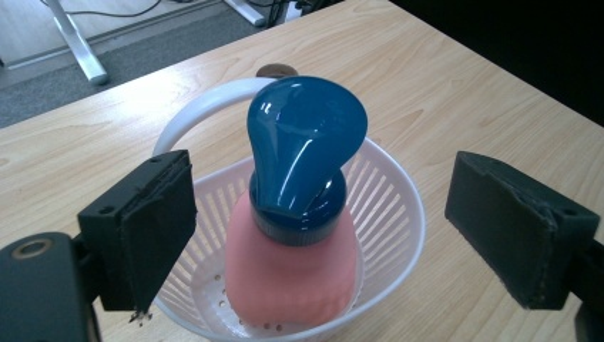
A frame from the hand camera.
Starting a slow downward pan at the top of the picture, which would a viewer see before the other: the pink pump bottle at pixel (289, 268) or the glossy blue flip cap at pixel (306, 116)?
the glossy blue flip cap
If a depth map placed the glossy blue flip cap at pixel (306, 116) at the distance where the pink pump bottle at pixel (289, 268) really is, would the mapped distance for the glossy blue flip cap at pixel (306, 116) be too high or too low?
too high
